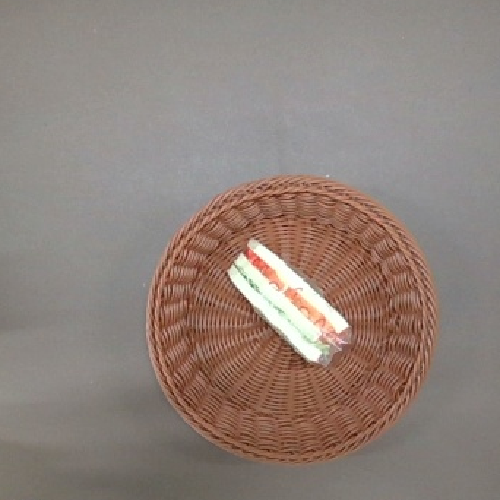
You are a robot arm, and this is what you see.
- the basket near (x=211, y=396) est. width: 11 inches
